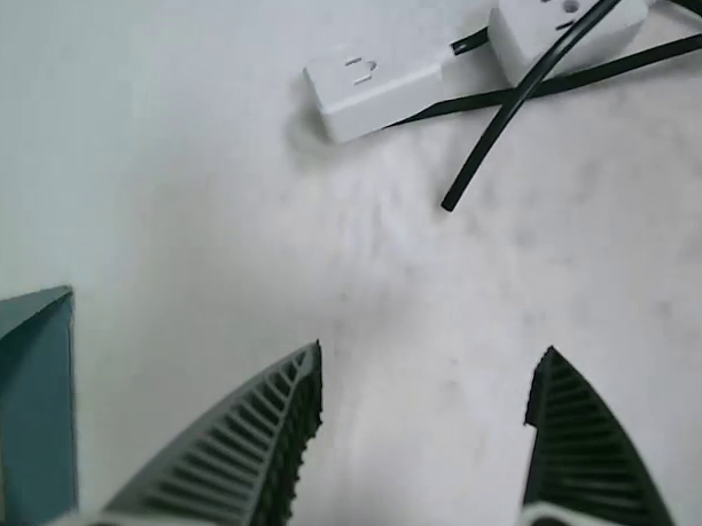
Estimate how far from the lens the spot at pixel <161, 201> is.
roughly 200 millimeters

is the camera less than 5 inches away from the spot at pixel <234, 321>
no

